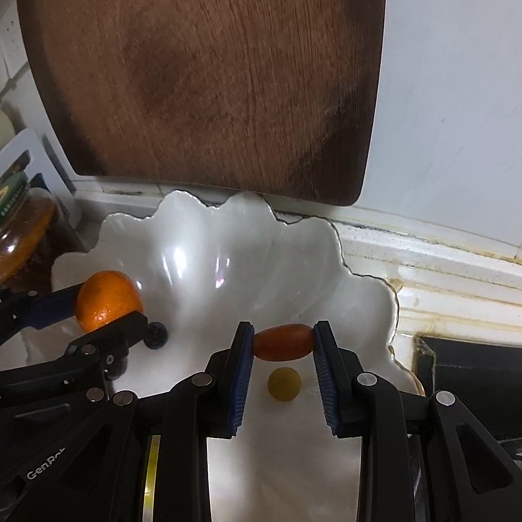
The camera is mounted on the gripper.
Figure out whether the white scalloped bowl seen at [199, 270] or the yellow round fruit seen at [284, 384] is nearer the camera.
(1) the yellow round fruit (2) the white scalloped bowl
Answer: (1)
